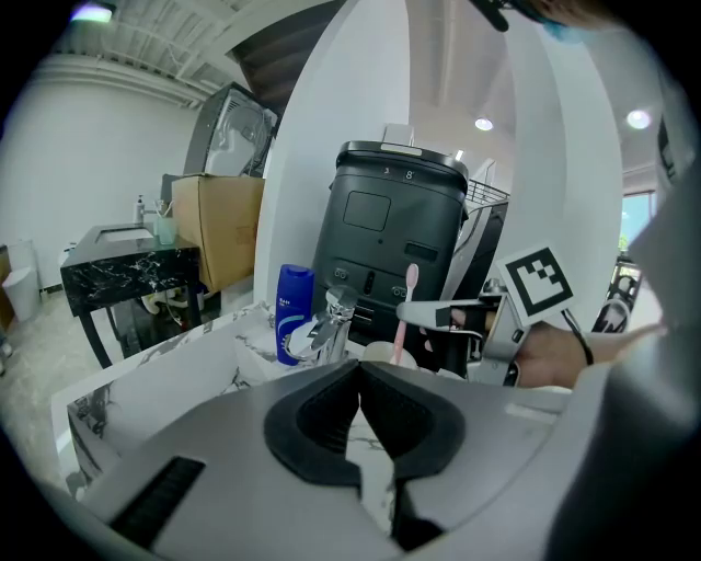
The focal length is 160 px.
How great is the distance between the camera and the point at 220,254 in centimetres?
55.3

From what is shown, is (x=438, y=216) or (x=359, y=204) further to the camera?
(x=359, y=204)

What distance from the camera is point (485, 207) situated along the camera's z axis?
66.4cm

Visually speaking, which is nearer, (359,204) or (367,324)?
(359,204)

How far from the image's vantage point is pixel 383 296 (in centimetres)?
60.0

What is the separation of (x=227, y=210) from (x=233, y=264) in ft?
0.746

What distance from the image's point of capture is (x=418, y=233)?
528 millimetres

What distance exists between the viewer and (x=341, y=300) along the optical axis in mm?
214

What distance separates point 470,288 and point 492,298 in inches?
26.38

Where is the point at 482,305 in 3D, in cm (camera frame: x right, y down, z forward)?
(12.7, 2.6, 13.8)

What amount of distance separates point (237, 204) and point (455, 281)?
1.076 metres

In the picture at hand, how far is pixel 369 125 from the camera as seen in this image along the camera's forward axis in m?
0.990

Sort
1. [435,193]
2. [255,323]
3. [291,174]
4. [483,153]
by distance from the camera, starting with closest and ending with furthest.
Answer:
[255,323] < [435,193] < [291,174] < [483,153]

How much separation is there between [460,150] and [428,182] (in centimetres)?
633.1

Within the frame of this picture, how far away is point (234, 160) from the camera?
954mm

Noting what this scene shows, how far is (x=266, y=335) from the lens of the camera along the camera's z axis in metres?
0.326

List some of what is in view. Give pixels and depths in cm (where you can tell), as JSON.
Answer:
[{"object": "large black appliance", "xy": [389, 235], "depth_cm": 55.0}, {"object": "white marble sink counter", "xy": [185, 355]}, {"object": "chrome faucet", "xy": [331, 323], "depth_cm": 20.9}, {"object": "blue bottle", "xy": [294, 311], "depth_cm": 23.8}, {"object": "pale cup", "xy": [375, 353]}]

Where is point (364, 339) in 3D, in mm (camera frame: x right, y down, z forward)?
(45, 254, 669)
